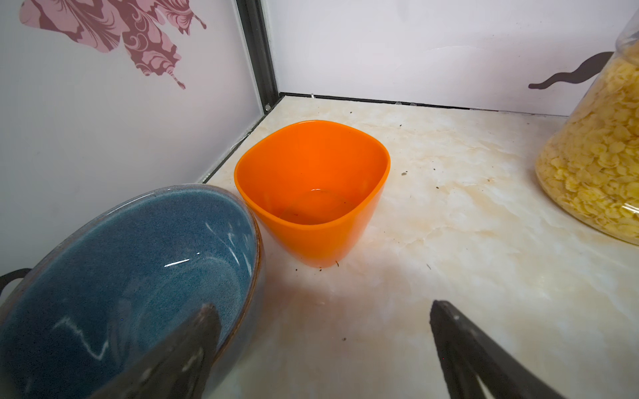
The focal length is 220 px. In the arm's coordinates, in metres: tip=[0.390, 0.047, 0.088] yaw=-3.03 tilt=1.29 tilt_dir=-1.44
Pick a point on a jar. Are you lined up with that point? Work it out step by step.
Jar: pixel (582, 189)
Spot straight below the gripper: (327, 364)
Gap right in the image ≈ 0.229 m
Gap up in the image ≈ 0.109 m
Image right, in the arm's axes = (cos(yaw), sin(yaw)) = (cos(-3.03), sin(-3.03)) = (-0.994, -0.111)
Image up, in the arm's axes = (-sin(yaw), cos(yaw)) = (0.111, -0.994)
Move = gap right × image right + gap up × image up = 0.229 × (-0.994, -0.111) + 0.109 × (0.111, -0.994) = (-0.216, -0.134) m
New position = tip + move = (0.390, 0.047) + (-0.216, -0.134) = (0.174, -0.087) m
Distance to move = √((-0.216)² + (-0.134)²) = 0.254 m
Lined up (within 0.02 m)? 0.254 ≥ 0.02, so no
